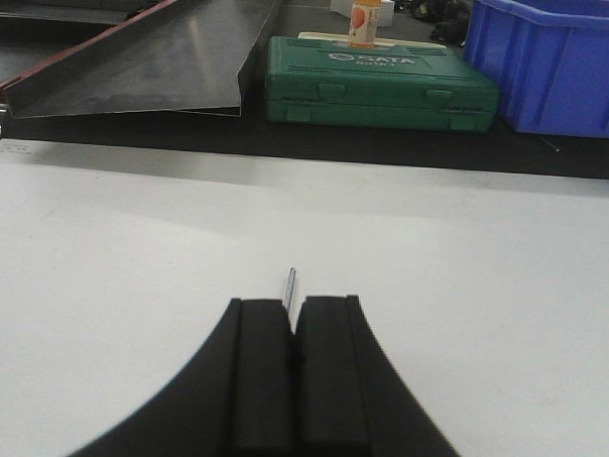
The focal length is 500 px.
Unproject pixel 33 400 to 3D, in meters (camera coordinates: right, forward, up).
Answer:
(-0.183, 0.338, -0.115)

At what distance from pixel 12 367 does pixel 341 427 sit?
36.3 centimetres

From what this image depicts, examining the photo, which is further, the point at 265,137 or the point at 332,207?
the point at 265,137

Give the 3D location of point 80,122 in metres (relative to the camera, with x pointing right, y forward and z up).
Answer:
(-0.334, 0.727, 0.158)

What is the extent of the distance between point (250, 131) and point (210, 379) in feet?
2.177

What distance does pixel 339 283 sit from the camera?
0.473 m

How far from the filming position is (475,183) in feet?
2.275

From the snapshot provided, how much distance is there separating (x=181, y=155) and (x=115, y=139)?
0.107 meters

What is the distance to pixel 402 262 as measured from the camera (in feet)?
1.680

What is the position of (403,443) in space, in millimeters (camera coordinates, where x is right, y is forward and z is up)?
(14, 71, -30)

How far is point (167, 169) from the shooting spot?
0.654 m

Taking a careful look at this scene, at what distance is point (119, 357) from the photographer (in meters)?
0.376

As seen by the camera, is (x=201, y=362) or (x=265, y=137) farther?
(x=265, y=137)

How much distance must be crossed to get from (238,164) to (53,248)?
276mm

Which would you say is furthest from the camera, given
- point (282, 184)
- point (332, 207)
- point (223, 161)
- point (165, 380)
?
point (223, 161)

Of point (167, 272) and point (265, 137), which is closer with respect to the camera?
point (167, 272)

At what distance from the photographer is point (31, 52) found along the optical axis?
4.617 feet

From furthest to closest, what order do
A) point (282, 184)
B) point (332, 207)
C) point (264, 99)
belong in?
point (264, 99), point (282, 184), point (332, 207)

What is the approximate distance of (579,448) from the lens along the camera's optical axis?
0.341 meters

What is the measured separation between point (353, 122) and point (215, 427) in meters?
0.690

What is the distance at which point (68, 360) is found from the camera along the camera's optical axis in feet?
1.211

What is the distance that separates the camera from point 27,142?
695 mm

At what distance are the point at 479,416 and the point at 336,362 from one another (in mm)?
310
